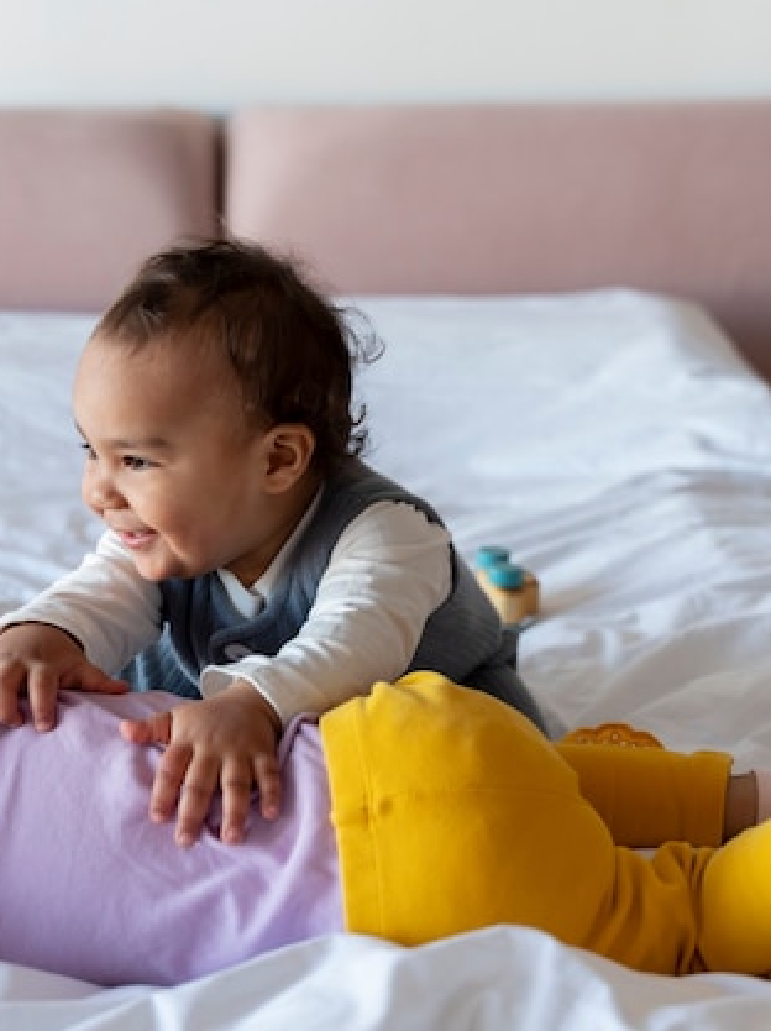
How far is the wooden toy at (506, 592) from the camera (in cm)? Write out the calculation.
Opposite edges: (484, 545), (532, 622)
True size ≈ 8.6 cm
Size in pixels = √((532 - 484)² + (622 - 545)²) = 91 px
Focal length ≈ 1580 px
Distance = focal length · true size / size in pixels = 1580 · 8.6 / 91 = 149.3 cm
